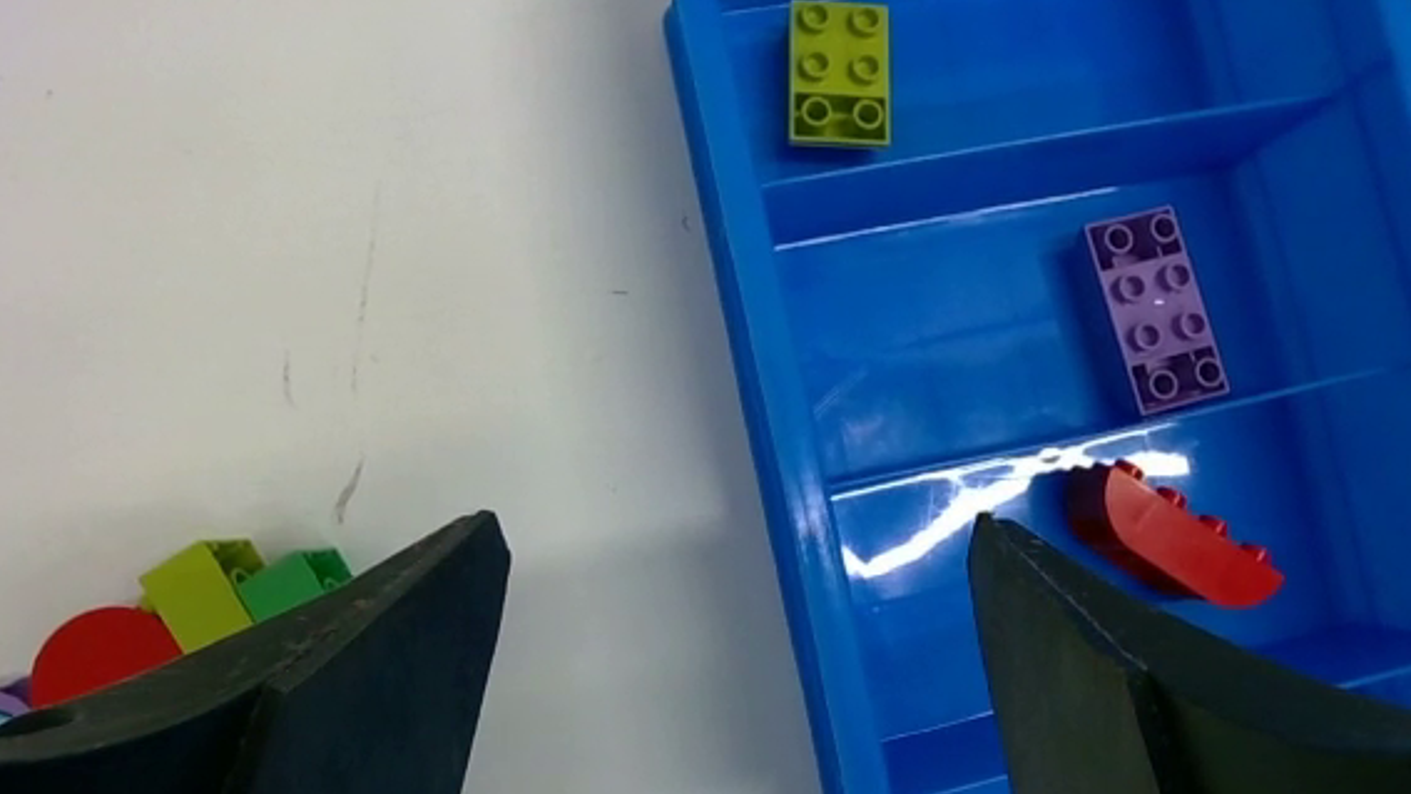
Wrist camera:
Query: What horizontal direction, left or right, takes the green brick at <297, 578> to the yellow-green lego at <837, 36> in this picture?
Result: right
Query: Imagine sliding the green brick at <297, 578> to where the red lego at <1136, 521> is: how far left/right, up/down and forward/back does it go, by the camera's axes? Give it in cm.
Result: right by 23.6; up by 1.3; forward by 2.3
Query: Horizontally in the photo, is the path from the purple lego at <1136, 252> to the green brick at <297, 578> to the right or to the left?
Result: left
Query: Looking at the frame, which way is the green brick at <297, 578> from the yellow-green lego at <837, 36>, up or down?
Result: down
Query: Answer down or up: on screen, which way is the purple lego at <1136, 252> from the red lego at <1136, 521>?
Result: up
